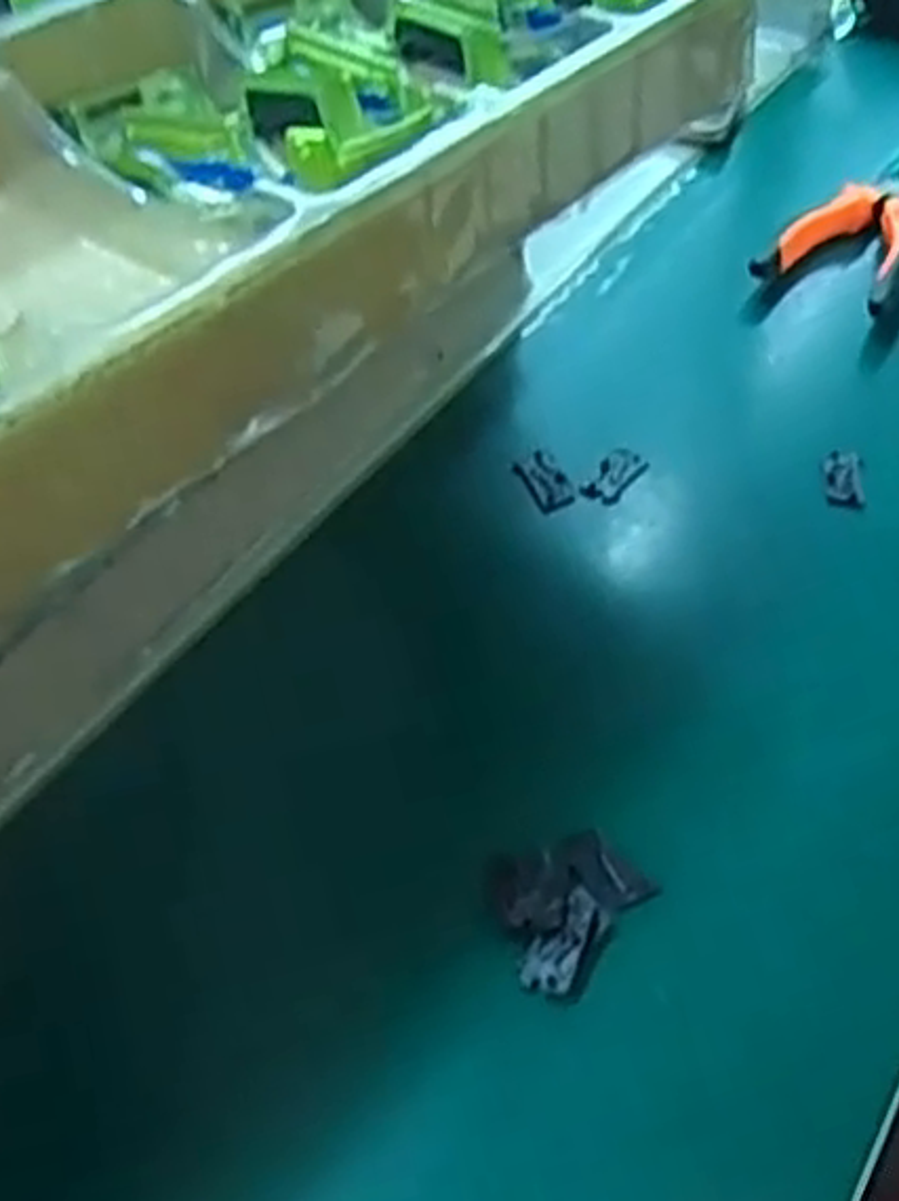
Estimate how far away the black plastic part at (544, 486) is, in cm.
62.5
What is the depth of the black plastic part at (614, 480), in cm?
63.3
